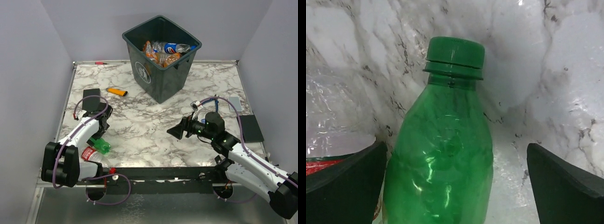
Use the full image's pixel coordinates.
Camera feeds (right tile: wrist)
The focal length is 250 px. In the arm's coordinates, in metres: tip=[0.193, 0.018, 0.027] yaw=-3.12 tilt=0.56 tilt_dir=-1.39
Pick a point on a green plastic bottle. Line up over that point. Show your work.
Green plastic bottle: at (440, 172)
Spot straight below the gripper: (456, 148)
Offset right in the picture ≈ -0.002 m
Offset up in the picture ≈ 0.005 m, after correcting for the viewing angle (in raw pixels, the point is below the landing spot)
Picture right, in the arm's axes = (cos(yaw), sin(yaw)) = (cos(-3.12), sin(-3.12)) = (-1.000, -0.022)
Picture up, in the arm's axes = (-sin(yaw), cos(yaw)) = (0.022, -1.000)
Move = offset right × picture right + offset up × picture up = -0.002 × (-1.000, -0.022) + 0.005 × (0.022, -1.000) = (0.002, -0.005) m
New position = tip + move = (0.193, 0.018) + (0.002, -0.005) = (0.195, 0.013) m
Length of the move = √(0.002² + (-0.005)²) = 0.005 m
Lined up before moving (within 0.02 m)? 0.005 < 0.02, so yes
